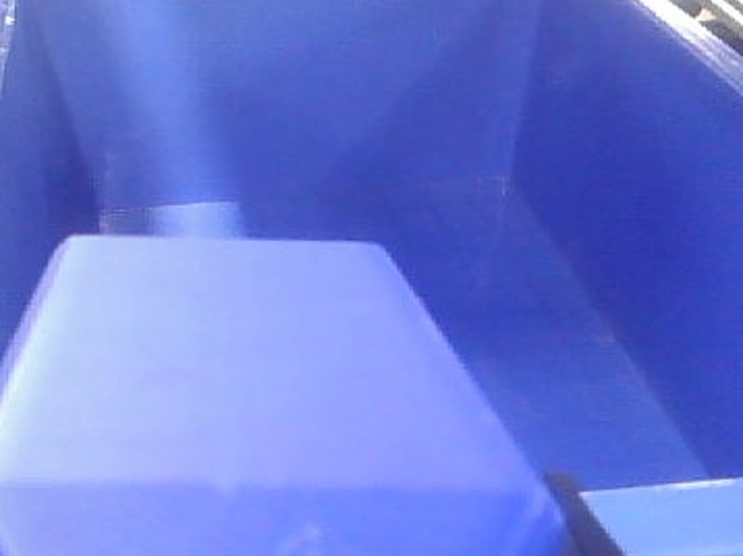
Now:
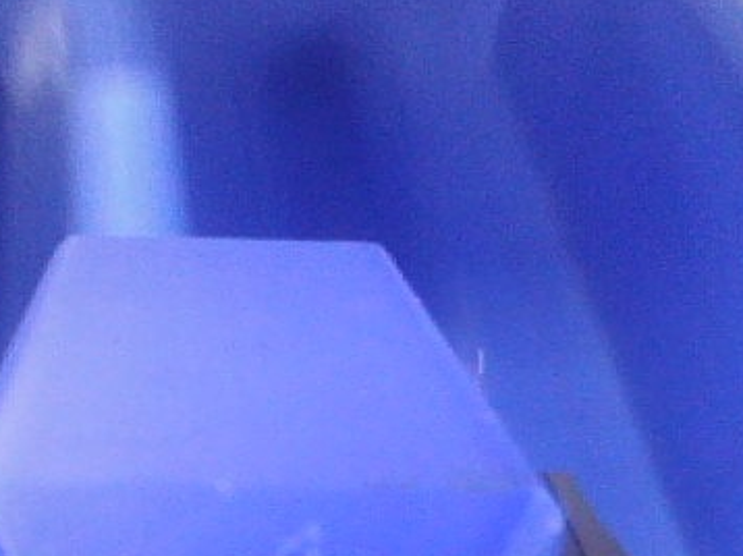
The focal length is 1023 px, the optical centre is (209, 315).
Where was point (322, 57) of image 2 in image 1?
[367, 177]
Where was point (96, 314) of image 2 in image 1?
moved
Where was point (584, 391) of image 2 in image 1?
[621, 400]
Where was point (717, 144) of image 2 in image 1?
[700, 142]
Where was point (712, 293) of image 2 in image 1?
[716, 265]
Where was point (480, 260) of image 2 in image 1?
[516, 314]
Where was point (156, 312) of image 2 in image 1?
moved
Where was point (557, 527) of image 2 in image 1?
on the gripper
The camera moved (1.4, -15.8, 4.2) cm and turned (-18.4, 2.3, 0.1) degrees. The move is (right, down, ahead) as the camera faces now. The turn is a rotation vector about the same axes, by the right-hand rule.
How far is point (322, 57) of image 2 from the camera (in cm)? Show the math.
In image 1: (367, 177)
Lens distortion: small
Corrected for the turn = (367, 177) rotated by (18.4, -2.3, -0.1) degrees = (338, -184)
Parallax in y = -184 - 57 = -241 px
Pixels from centre = -184 - 315 = -499 px
Depth = (focal length * move down - pixels from centre * move ahead) / parallax = (1023 * (-15.8) - (-499) * 4.2) / (-241) = (-16163.4 - (-2095.8)) / (-241) = -14067.6 / (-241) = 58.4 cm
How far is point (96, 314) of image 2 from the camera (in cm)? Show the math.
In image 1: it moved, so can't triangulate
Estimated depth ~ 10.2 cm
